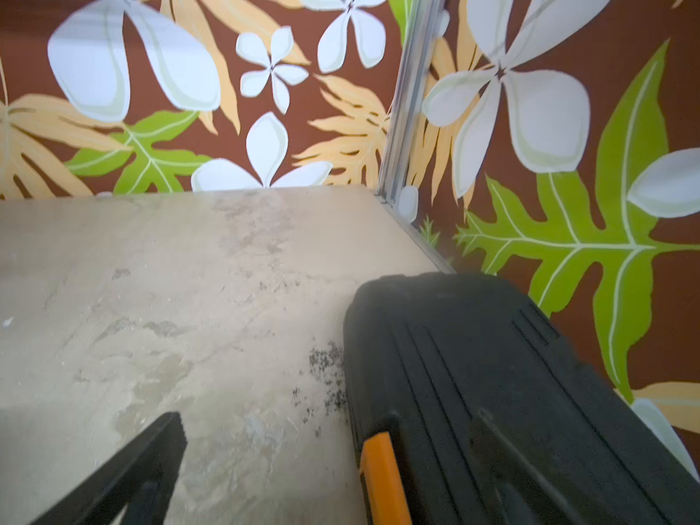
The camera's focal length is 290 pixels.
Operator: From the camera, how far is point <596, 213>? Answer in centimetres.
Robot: 27.2 cm
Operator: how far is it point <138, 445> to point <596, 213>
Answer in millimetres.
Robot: 342 mm
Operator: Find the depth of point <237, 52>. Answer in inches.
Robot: 14.7 in
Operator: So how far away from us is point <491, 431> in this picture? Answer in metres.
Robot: 0.087 m
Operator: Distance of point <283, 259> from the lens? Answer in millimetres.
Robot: 331 mm
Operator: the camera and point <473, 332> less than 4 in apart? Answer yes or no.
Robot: no
